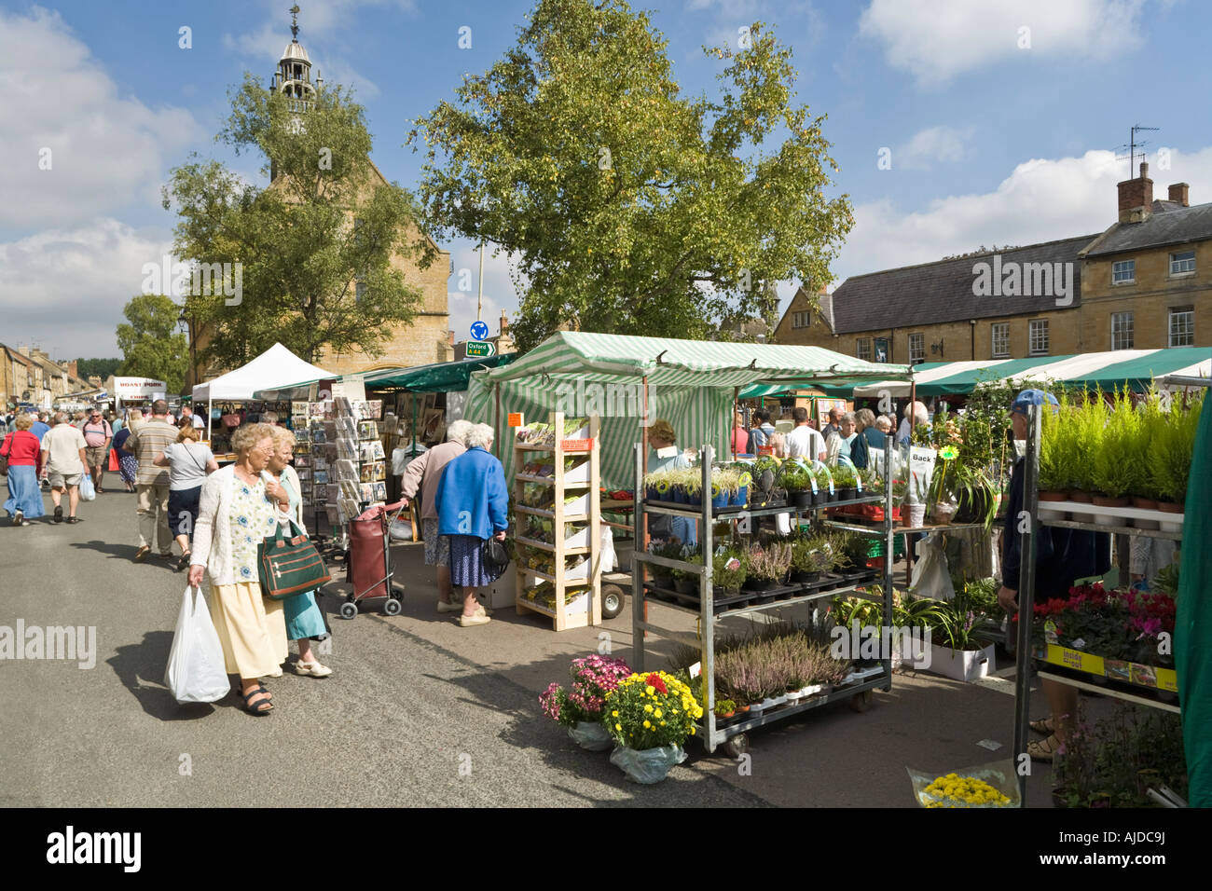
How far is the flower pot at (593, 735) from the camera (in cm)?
446.9
